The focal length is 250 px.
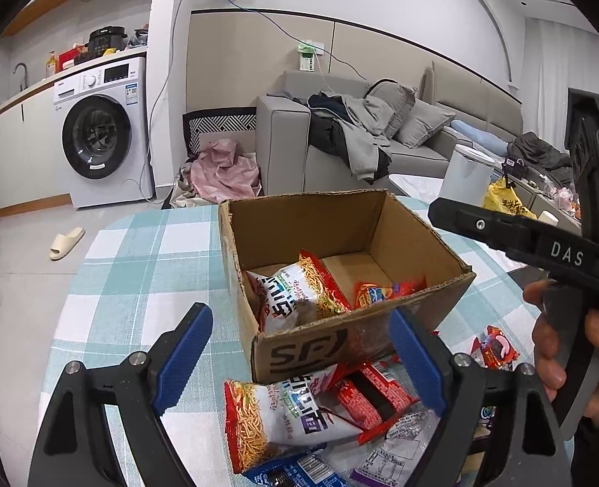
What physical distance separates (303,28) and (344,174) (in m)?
1.189

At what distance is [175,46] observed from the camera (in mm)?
947

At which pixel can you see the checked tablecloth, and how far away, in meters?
[142,267], 0.294 meters

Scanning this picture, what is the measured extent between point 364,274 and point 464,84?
248.3 centimetres

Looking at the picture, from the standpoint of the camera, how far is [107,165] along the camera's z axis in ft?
3.407

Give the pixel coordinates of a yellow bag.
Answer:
(509, 201)

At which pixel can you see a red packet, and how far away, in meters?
(369, 399), 0.162 meters

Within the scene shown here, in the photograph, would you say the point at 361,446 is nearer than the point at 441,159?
Yes

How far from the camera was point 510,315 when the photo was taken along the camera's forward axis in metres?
0.271

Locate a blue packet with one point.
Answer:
(307, 482)

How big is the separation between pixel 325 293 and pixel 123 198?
1484 millimetres

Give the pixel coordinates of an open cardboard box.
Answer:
(307, 197)

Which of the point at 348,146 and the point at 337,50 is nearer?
the point at 348,146

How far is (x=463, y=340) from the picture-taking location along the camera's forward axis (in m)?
0.242

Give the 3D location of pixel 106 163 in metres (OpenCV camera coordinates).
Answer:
(-1.052, -0.427, 1.031)

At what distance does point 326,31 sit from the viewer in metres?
1.355

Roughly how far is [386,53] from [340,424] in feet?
7.319

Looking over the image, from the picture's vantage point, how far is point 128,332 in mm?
216

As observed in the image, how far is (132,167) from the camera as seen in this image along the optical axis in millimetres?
1141

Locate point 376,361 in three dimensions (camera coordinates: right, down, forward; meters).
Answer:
(0.073, 0.113, 0.216)

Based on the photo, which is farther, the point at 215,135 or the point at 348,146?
the point at 215,135

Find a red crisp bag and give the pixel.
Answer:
(385, 289)

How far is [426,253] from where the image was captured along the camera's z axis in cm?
24.3
